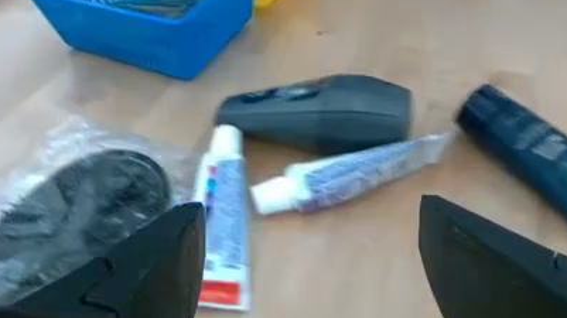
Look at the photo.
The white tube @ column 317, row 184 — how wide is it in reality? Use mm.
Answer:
approx. 21 mm
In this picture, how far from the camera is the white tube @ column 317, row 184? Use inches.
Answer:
approx. 9.1 in
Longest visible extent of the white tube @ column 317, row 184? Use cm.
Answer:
approx. 10.5 cm
